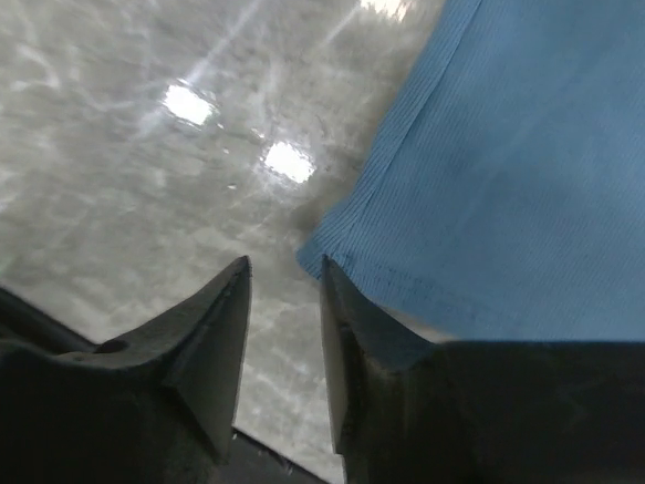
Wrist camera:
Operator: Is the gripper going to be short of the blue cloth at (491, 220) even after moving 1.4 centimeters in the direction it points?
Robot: Yes.
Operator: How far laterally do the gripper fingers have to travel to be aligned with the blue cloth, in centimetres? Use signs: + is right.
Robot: +8.2
